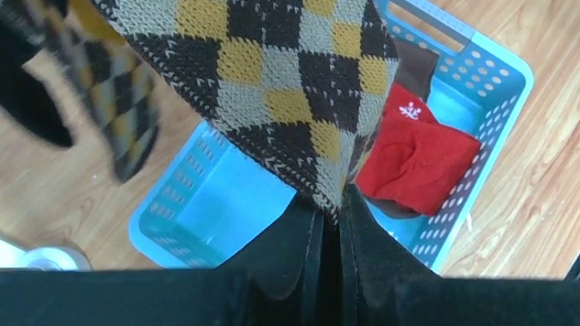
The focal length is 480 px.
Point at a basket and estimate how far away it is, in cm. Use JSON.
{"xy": [215, 202], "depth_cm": 42.9}
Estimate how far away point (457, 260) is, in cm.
43.9
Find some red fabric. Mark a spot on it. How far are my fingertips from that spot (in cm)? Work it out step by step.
Where the fingertips would meet: pixel (329, 189), depth: about 14.9 cm
Red fabric: pixel (422, 155), depth: about 38.9 cm
Forward = object depth - fingertip depth = 38.9 - 14.9 = 24.0 cm
Right of the fingertips: about 7.4 cm
Down from the fingertips: about 0.2 cm
Straight-line distance = sqrt(forward^2 + right^2 + down^2) = sqrt(24.0^2 + 7.4^2 + 0.2^2) = 25.1 cm
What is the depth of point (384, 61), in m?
0.151
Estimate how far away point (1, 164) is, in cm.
42.0
